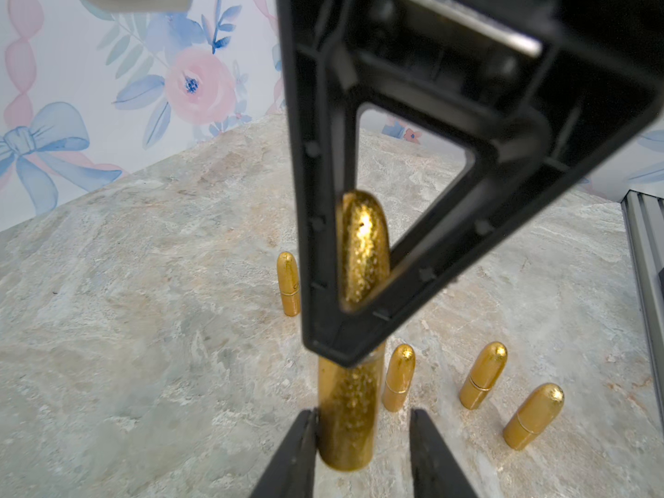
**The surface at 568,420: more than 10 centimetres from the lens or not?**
Yes.

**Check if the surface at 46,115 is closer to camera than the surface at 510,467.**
No.

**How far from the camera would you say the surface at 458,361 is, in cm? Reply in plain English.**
The surface at 458,361 sits about 28.8 centimetres away.

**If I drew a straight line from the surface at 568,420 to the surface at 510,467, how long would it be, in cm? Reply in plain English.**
Around 7.1 centimetres.

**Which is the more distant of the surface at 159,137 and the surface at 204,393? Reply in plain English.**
The surface at 159,137.

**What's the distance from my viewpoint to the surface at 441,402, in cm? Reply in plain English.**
Roughly 26.2 centimetres.

